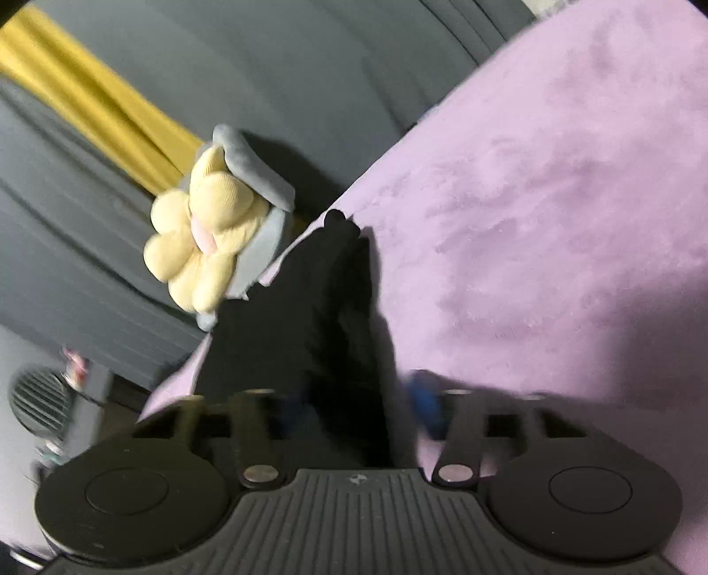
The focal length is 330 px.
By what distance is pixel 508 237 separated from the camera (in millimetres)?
156

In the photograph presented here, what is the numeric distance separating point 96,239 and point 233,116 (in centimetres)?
75.8

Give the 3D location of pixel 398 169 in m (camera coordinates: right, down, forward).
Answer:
(0.037, -0.124, 0.289)

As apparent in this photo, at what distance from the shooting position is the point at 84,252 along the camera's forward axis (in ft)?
3.448

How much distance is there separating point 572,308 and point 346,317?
11.4cm

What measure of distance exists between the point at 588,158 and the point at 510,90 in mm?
127

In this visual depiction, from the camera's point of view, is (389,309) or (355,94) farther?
(355,94)

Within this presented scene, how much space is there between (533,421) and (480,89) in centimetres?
30.4

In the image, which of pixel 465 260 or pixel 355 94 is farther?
pixel 355 94

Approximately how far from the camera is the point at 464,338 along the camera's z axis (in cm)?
15.1

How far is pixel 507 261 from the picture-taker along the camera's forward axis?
151 millimetres

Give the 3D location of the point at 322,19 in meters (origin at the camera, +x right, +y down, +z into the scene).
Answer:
(-0.101, -0.807, 0.681)

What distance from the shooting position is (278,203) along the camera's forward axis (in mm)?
772

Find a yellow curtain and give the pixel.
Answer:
(97, 102)

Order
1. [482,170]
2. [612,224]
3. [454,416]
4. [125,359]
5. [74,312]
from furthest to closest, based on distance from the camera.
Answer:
[125,359], [74,312], [482,170], [612,224], [454,416]

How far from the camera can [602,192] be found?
12.1cm

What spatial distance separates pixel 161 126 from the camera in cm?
86.7

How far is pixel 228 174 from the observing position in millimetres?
696
